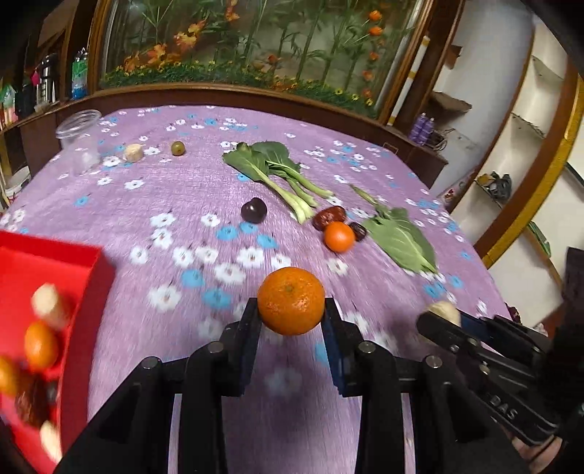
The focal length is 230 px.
the point at <338, 68> → the point at <112, 318> length (centimetres)	147
depth at the point at <376, 204> (centimetres)	34
the point at <338, 68> range from camera (centimetres)	100
spatial distance the point at <270, 305> to the point at <310, 415> (centimetres)	9
